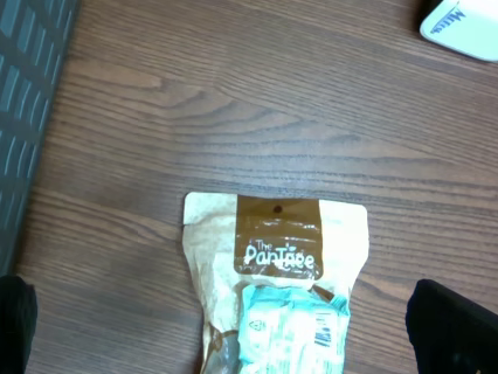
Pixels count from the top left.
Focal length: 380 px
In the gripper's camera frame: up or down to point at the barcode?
down
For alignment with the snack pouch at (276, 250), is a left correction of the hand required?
no
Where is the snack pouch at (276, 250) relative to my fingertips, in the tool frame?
right by 4.9 cm; down by 11.8 cm; forward by 16.6 cm
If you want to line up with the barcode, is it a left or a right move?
right
